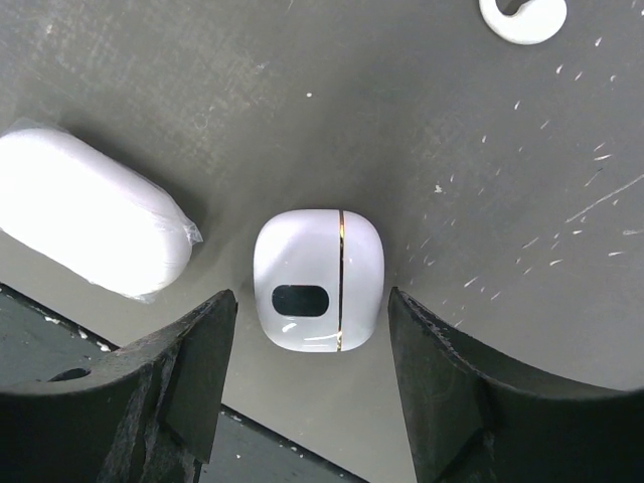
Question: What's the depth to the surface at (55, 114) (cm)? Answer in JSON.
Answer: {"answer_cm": 13.0}

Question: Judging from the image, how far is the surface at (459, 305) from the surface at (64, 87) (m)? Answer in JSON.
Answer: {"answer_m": 0.162}

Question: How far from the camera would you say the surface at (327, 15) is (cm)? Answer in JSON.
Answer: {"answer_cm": 11.8}

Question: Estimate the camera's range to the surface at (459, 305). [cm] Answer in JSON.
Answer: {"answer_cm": 16.0}

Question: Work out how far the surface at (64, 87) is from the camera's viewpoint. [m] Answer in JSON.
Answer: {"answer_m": 0.126}

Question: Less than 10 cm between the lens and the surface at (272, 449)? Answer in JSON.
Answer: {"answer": false}

